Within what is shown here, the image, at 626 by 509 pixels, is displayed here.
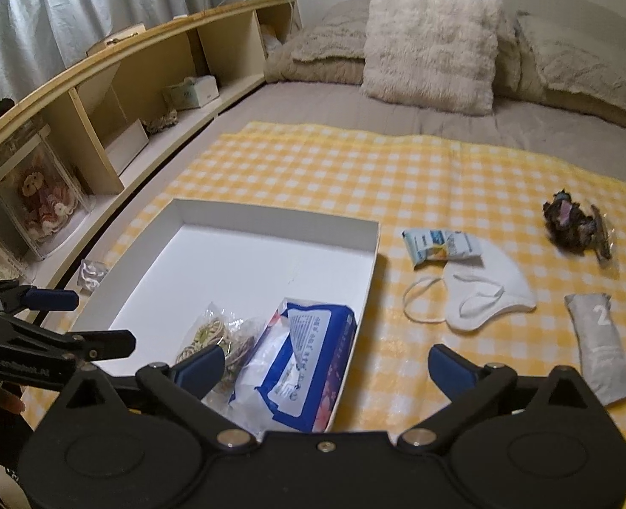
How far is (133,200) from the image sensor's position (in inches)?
22.39

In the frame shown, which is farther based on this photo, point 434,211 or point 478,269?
point 434,211

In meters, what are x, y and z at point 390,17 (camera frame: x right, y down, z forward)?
(0.189, -0.618, 0.633)

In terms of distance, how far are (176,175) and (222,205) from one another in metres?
0.245

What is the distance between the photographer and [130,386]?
7.5cm

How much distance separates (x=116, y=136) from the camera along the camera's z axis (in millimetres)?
597

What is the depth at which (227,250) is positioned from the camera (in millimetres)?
426

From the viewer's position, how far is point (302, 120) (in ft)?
2.332

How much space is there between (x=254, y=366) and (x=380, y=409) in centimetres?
12.1

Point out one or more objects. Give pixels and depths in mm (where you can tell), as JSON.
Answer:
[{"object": "small blue-white packet", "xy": [438, 245], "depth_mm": 360}, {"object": "grey sachet", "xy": [598, 347]}, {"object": "blue tissue pack", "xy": [309, 356], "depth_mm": 234}, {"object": "white box", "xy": [279, 217], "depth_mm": 413}, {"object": "white face mask", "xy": [480, 296], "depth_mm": 311}]

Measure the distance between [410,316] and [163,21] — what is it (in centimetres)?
118.5

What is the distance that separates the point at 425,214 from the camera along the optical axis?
43.7 cm

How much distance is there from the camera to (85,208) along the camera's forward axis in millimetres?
521

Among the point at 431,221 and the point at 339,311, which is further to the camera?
the point at 431,221

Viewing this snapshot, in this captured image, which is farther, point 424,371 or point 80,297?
point 80,297

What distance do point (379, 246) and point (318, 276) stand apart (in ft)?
0.305

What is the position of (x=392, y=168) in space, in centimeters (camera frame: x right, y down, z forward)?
(13.7, -15.2, 52.7)

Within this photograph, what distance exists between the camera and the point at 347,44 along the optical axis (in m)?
0.780
